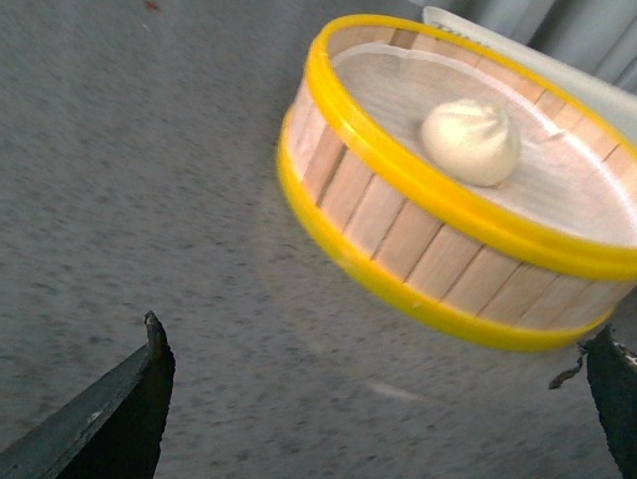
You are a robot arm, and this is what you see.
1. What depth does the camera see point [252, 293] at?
21.1 cm
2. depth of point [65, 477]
6.6 cm
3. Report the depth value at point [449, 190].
19.4 cm
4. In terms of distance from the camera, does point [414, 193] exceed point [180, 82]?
No
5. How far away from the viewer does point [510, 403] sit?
20.7 cm
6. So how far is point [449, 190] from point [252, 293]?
9.1 cm
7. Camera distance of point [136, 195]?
23.6 cm
